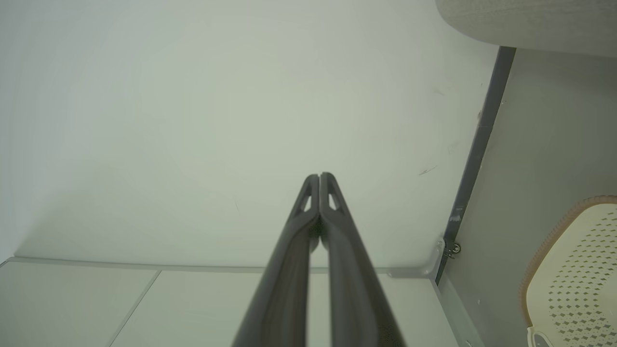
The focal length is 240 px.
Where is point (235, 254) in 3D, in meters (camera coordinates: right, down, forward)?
(-0.314, 0.365, 1.058)

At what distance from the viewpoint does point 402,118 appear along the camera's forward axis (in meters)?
0.741

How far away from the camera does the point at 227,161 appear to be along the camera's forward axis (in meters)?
0.834

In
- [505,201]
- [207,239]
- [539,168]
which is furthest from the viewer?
[207,239]

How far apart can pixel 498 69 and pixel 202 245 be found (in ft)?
4.029

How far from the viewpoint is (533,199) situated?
1.929 feet

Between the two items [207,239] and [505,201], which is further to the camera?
[207,239]

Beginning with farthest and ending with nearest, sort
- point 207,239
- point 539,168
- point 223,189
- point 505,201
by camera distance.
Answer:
1. point 207,239
2. point 223,189
3. point 505,201
4. point 539,168

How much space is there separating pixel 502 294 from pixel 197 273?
1145mm

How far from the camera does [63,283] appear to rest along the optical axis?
1.008m

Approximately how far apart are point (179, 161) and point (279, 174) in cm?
35.4

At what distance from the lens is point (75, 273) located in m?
1.051

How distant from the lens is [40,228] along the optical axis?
1.040 metres

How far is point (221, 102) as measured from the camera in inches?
28.84

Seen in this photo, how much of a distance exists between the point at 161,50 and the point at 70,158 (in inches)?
22.53

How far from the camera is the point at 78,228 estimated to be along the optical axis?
1.022 m

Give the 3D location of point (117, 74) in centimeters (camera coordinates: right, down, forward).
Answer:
(-56.6, -29.1, 69.6)

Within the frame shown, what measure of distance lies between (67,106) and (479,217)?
4.658ft

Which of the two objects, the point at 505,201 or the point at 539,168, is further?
the point at 505,201

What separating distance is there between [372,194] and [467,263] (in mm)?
444

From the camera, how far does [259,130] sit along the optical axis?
777mm

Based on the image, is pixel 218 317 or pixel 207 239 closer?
pixel 218 317

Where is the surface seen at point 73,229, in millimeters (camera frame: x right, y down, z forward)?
(-1040, 256, 1029)
